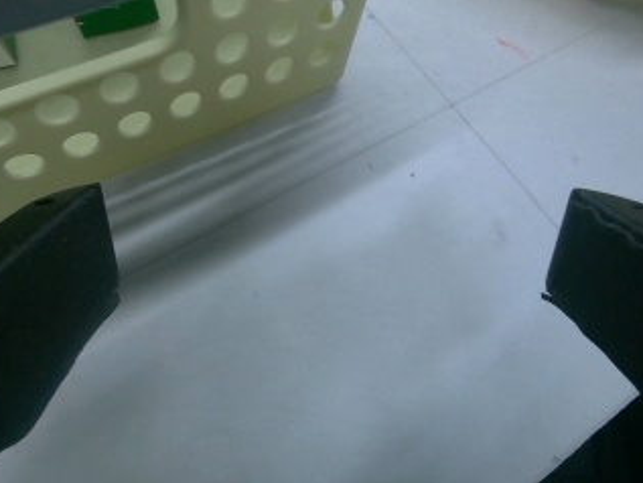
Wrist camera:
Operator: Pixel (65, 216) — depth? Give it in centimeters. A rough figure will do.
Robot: 7
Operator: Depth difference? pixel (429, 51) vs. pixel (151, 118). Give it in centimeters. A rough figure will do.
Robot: 5
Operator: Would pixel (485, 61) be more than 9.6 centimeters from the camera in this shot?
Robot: Yes.
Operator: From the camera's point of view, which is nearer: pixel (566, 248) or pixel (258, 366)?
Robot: pixel (566, 248)
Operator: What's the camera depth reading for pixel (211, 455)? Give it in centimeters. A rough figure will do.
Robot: 11
